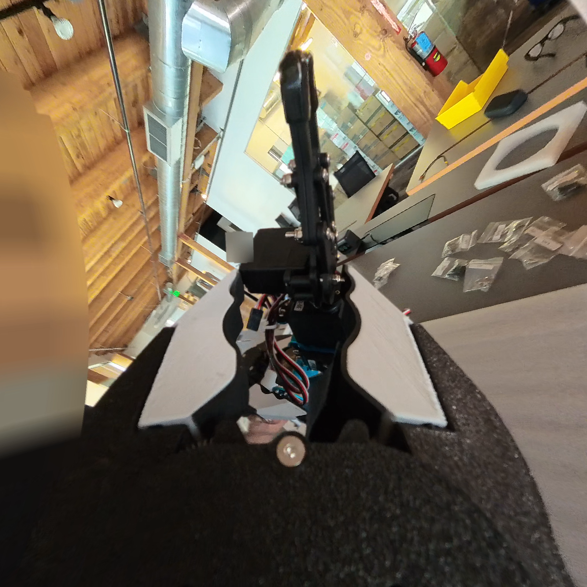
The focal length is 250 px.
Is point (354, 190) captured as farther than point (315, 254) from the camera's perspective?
Yes

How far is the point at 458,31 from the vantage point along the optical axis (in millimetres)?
2850

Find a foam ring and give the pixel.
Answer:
(533, 149)

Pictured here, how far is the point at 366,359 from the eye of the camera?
77mm

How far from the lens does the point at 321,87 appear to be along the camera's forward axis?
12.517ft

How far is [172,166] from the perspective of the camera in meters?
3.450

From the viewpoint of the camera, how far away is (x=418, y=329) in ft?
0.290

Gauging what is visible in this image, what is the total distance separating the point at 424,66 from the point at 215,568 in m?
2.921

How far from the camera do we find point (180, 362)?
7.6 cm

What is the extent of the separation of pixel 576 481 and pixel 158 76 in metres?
3.573

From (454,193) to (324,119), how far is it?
4.508 meters

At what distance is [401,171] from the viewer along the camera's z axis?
3926mm

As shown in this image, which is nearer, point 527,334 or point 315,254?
point 315,254

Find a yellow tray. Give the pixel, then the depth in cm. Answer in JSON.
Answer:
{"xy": [473, 95], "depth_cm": 118.0}

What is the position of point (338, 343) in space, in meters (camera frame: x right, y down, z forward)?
(0.032, 0.035, 0.173)

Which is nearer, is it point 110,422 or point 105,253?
point 110,422

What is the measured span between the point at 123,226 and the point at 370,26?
172.00 inches

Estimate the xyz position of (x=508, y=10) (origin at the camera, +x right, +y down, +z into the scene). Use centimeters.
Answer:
(324.7, -427.8, 372.4)

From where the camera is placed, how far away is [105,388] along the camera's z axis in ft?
13.610
